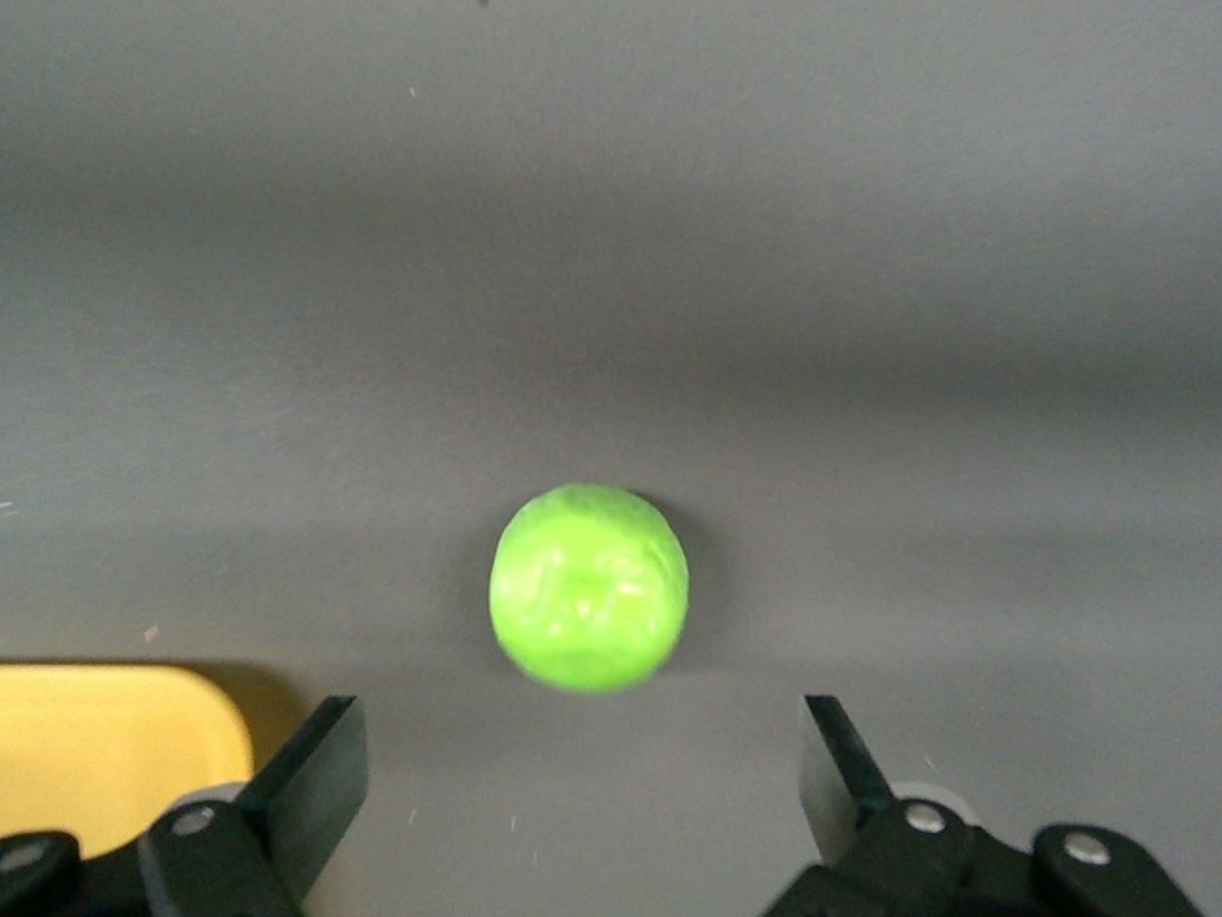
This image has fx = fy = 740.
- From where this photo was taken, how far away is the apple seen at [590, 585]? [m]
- 0.236m
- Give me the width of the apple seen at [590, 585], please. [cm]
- 6.8cm
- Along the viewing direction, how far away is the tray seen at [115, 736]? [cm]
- 30.6cm
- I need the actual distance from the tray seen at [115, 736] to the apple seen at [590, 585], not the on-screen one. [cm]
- 22.6cm
